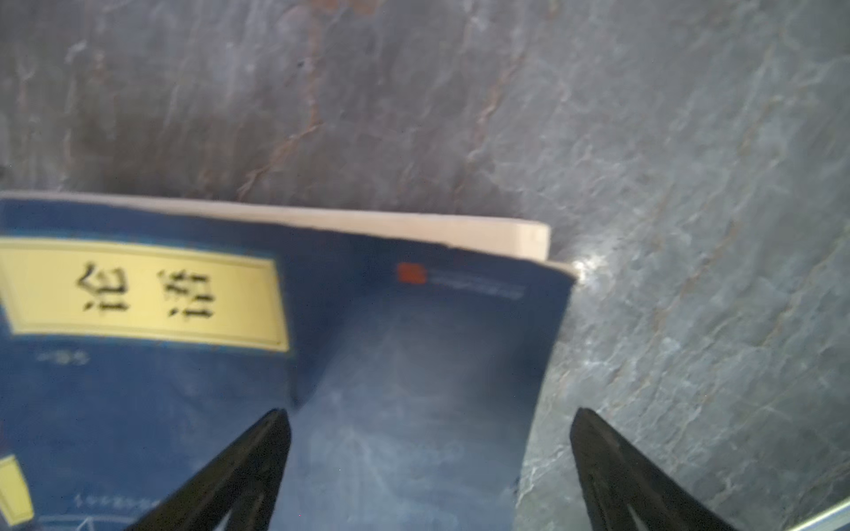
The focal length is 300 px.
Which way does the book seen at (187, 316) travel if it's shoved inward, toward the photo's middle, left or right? Right.
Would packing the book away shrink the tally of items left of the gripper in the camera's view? Yes.
